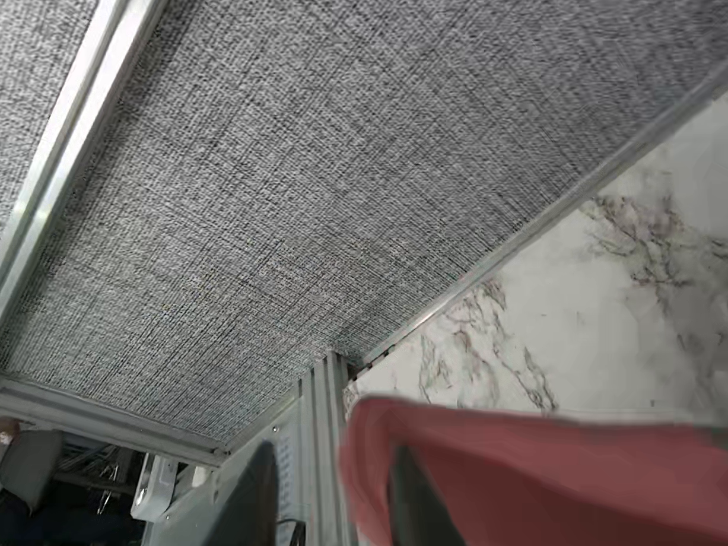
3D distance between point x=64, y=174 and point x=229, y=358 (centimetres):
30
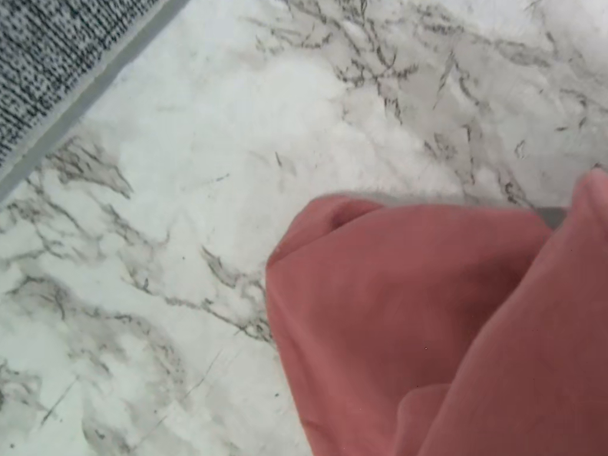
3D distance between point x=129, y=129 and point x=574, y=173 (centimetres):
20
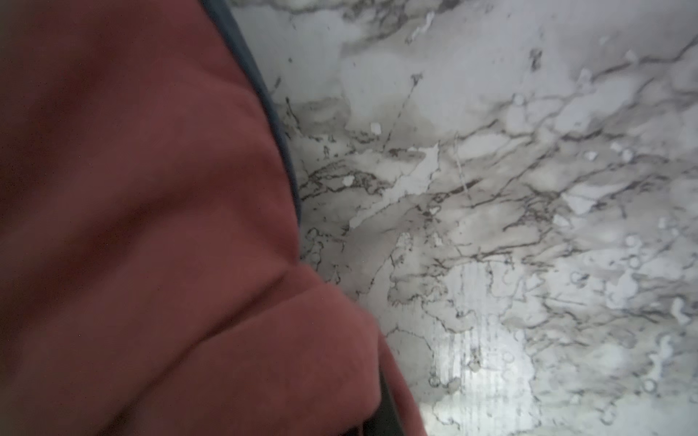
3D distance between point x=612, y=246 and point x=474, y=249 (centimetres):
5
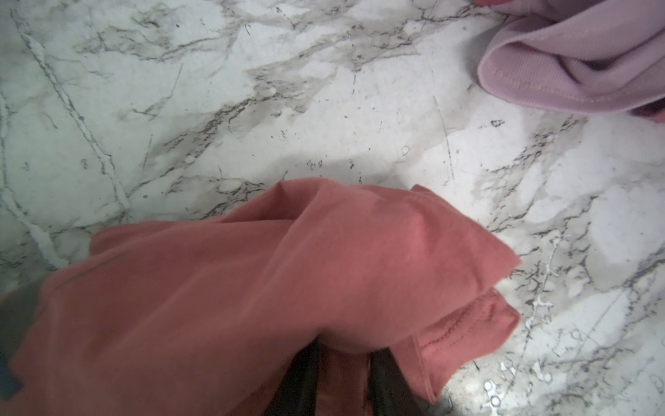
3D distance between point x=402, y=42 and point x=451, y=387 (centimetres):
20
